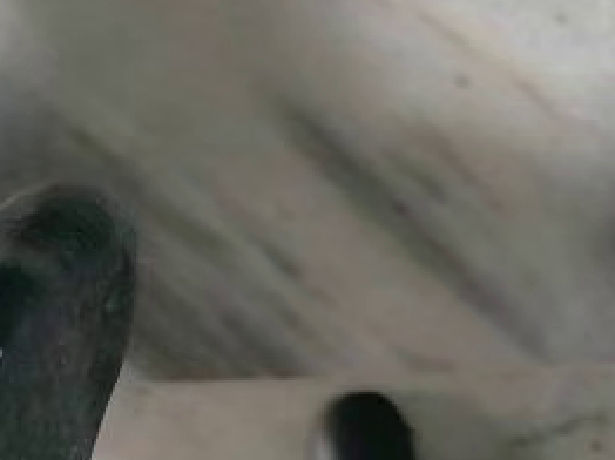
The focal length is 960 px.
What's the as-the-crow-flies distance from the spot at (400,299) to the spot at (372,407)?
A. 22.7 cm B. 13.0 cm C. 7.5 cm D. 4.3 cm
C
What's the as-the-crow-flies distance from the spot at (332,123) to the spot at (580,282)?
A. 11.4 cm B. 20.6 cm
B
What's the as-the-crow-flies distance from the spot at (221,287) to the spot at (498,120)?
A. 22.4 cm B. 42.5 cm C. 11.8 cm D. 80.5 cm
A
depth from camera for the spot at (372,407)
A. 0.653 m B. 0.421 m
A
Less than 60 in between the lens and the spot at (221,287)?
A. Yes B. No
A
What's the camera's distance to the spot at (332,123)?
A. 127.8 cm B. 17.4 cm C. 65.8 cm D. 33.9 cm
C
